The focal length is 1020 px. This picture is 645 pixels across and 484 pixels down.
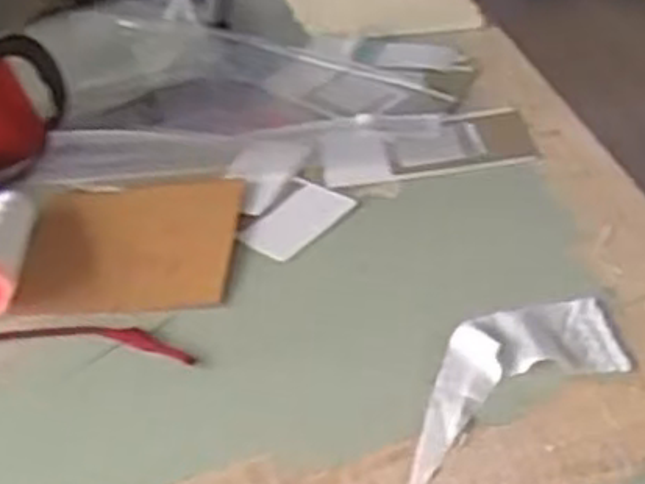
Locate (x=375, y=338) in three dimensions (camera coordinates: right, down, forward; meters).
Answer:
(0.035, 0.062, 0.656)

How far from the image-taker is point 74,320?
674mm

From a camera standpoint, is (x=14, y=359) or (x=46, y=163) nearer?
(x=14, y=359)

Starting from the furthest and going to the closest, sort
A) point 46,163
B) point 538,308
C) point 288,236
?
1. point 46,163
2. point 288,236
3. point 538,308

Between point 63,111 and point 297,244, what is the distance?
0.234 meters

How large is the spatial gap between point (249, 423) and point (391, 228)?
0.193 m

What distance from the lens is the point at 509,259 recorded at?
26.92 inches

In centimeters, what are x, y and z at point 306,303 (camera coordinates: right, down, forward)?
(-1.0, 4.1, 67.6)

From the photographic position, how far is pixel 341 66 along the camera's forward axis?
2.863 ft

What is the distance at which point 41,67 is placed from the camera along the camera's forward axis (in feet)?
2.548

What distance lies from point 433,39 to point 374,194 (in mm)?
221

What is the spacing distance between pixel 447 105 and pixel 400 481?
378 millimetres

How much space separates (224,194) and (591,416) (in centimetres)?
32.0

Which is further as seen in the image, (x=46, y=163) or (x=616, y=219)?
(x=46, y=163)

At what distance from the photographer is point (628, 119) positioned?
230.7 centimetres

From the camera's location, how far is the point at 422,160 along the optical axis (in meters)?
0.774

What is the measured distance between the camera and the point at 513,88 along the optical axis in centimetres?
84.4

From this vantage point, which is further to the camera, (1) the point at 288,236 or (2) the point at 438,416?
(1) the point at 288,236

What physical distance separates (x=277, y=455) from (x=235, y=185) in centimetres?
25.2

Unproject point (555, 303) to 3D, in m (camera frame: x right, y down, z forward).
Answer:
(0.150, 0.040, 0.641)

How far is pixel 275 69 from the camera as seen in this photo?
0.886 meters

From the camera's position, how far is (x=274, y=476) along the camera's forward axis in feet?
1.846

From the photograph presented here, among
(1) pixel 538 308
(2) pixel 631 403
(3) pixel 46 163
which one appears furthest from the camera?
(3) pixel 46 163
